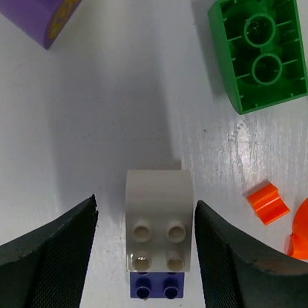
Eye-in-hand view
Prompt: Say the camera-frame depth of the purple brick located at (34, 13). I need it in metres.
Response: 0.119 m

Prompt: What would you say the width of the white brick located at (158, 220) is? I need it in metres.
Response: 0.031 m

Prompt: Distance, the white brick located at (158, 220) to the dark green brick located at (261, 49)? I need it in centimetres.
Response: 8.7 cm

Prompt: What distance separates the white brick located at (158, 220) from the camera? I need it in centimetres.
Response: 13.5 cm

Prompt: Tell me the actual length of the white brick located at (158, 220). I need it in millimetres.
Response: 49 mm

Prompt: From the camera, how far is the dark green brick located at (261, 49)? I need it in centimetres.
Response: 12.3 cm

